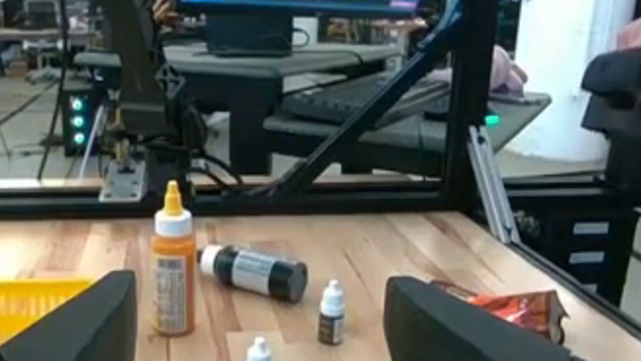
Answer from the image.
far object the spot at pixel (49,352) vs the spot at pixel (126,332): The spot at pixel (126,332)
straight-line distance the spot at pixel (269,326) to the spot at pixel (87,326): 33.0 centimetres
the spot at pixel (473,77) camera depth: 77.6 centimetres
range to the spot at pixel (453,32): 75.6 centimetres
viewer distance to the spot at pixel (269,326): 40.0 centimetres
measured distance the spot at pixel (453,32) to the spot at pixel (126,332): 71.3 centimetres
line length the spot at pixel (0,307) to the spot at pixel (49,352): 36.3 centimetres
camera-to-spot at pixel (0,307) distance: 38.3 centimetres
